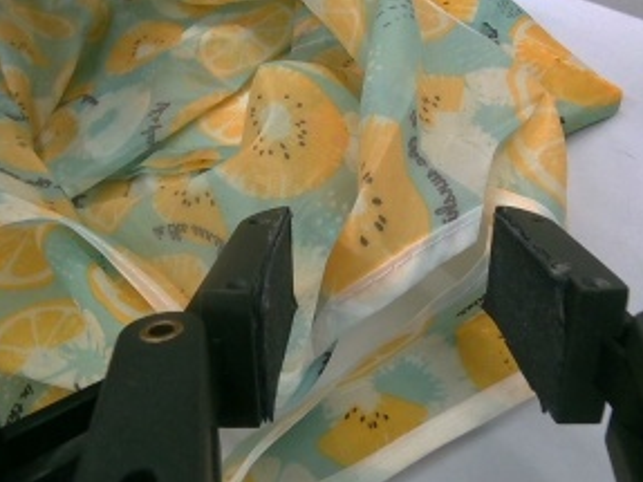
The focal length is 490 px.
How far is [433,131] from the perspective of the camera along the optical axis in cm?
11.7

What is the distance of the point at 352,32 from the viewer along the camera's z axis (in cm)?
13.9

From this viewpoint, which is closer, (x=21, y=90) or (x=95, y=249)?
(x=95, y=249)

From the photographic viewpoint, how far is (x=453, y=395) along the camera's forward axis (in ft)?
0.429

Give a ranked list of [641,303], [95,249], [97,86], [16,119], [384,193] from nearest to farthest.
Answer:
1. [384,193]
2. [641,303]
3. [95,249]
4. [16,119]
5. [97,86]

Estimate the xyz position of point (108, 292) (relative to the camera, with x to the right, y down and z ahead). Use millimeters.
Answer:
(-58, 14, 139)

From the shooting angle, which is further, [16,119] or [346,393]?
[16,119]

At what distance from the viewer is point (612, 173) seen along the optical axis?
147 millimetres

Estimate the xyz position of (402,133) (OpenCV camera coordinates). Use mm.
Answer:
(17, -23, 102)

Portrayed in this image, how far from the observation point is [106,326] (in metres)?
0.127

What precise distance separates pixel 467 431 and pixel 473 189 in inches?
2.74

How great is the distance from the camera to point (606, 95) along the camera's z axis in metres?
0.152

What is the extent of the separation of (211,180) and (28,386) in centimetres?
7.6

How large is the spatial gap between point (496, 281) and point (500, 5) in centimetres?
12.3

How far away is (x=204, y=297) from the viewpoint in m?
0.074

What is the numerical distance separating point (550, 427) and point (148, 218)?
0.128 meters

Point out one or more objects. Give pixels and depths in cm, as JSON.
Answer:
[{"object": "cloth", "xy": [258, 153], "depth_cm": 14.1}]

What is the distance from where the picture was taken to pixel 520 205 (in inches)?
4.49
